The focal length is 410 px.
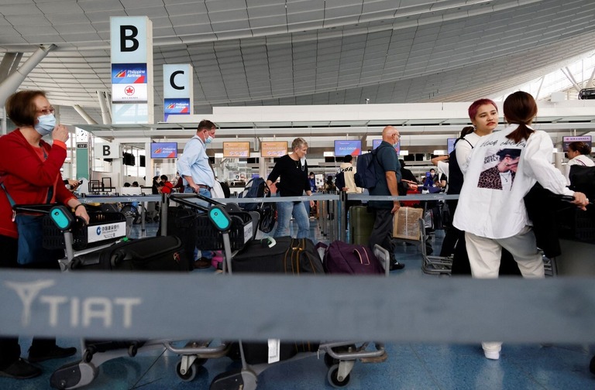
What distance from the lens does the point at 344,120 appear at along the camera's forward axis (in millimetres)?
14828

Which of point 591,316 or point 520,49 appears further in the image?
point 520,49

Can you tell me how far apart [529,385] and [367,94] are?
1475 inches

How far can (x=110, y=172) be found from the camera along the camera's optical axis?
61.8 ft

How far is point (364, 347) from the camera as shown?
2150 millimetres

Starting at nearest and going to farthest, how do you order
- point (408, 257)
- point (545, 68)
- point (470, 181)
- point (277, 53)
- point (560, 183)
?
point (560, 183)
point (470, 181)
point (408, 257)
point (277, 53)
point (545, 68)

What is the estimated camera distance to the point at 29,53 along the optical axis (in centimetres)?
2162

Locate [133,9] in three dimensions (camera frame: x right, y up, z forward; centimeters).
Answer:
(-666, 754, 1648)

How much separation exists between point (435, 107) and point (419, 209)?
39.2 feet

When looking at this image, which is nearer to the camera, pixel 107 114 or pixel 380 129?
pixel 380 129

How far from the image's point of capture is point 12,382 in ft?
7.06

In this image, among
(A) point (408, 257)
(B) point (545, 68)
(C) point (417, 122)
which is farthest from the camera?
(B) point (545, 68)

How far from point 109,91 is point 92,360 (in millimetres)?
31867

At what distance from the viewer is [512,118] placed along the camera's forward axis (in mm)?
2342

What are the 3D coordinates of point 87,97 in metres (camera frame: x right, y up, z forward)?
(-16.51, 7.69, 31.83)

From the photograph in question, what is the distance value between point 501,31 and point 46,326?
96.2 feet

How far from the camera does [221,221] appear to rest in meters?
1.96

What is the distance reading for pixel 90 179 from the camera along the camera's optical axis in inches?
470

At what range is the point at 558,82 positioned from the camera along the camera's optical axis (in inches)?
2073

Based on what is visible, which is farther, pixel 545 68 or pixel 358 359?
pixel 545 68

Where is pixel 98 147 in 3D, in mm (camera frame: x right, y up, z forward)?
(-7801, 1871, 15922)

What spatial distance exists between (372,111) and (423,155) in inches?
378

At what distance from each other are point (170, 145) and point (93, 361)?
1461cm
